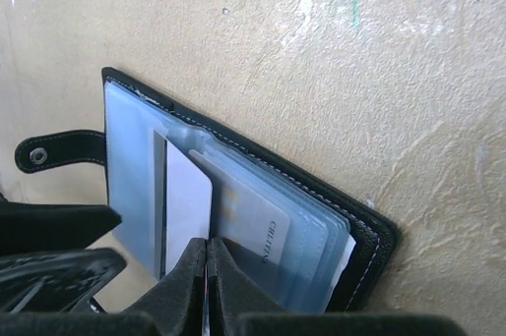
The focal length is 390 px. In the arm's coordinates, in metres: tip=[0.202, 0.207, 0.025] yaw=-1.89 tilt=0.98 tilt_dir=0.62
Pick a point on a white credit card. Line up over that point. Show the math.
White credit card: pixel (254, 227)
Spot straight below the gripper: (236, 232)
Gap right in the picture ≈ 0.019 m
Gap up in the picture ≈ 0.013 m
Picture right, in the arm's axes = (cos(yaw), sin(yaw)) = (cos(-1.89), sin(-1.89)) = (-0.314, -0.949)
Picture up, in the arm's axes = (-sin(yaw), cos(yaw)) = (0.949, -0.314)
Move = gap right * picture right + gap up * picture up = 0.019 * (-0.314, -0.949) + 0.013 * (0.949, -0.314) = (0.006, -0.022) m
New position = tip + move = (0.202, 0.207) + (0.006, -0.022) = (0.208, 0.185) m
Distance to move = sqrt(0.006^2 + (-0.022)^2) = 0.023 m
Lined up before moving (within 0.02 m)? 0.023 >= 0.02, so no
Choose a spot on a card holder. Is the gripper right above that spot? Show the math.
Card holder: pixel (138, 112)
Spot straight below the gripper: (236, 232)
Gap right in the picture ≈ -0.056 m
Gap up in the picture ≈ 0.044 m
Picture right, in the arm's axes = (cos(yaw), sin(yaw)) = (cos(-1.89), sin(-1.89)) = (-0.314, -0.949)
Picture up, in the arm's axes = (-sin(yaw), cos(yaw)) = (0.949, -0.314)
Move = gap right * picture right + gap up * picture up = -0.056 * (-0.314, -0.949) + 0.044 * (0.949, -0.314) = (0.059, 0.039) m
New position = tip + move = (0.202, 0.207) + (0.059, 0.039) = (0.261, 0.246) m
Distance to move = sqrt(0.059^2 + 0.039^2) = 0.071 m
Lined up (within 0.02 m)? 0.071 >= 0.02, so no
